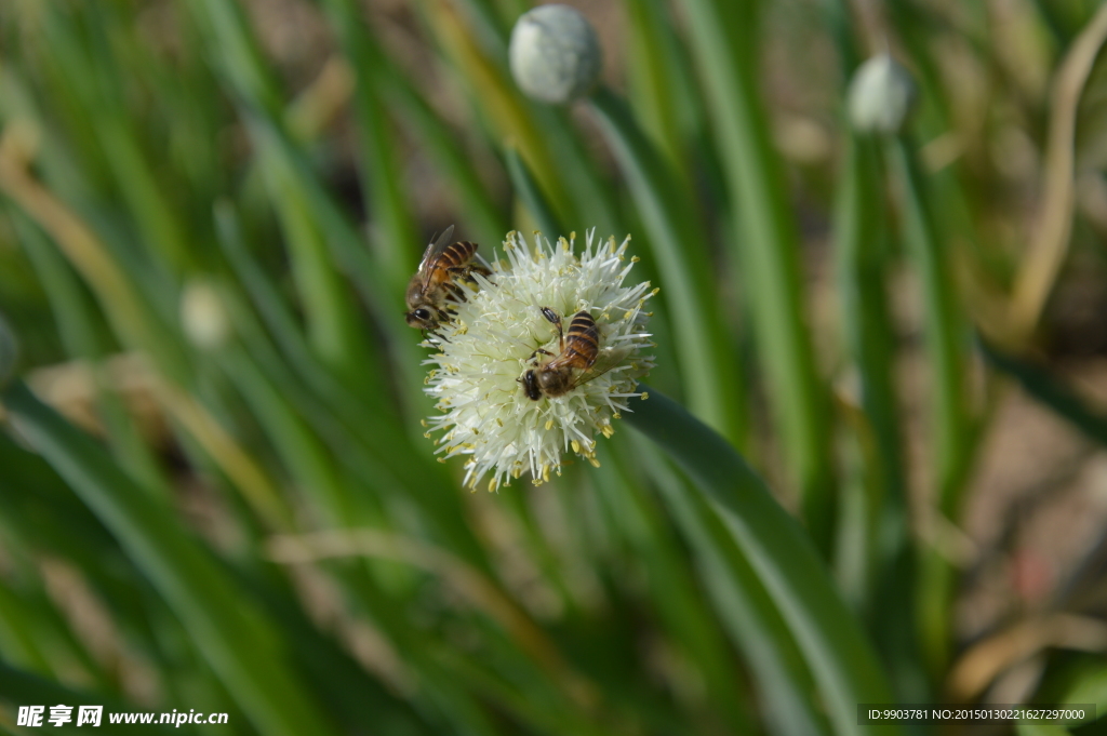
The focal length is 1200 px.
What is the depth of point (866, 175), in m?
0.226
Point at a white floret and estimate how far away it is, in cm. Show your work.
Pixel: (512, 344)
Edges: (466, 484), (612, 238)
Size in pixels = sqrt((612 - 466)^2 + (484 - 238)^2) = 286 px
True size: about 4.0 cm
Depth = focal length * true size / size in pixels = 1200 * 4.0 / 286 = 16.8 cm
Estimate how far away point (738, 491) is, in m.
0.160
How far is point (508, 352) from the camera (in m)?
0.165
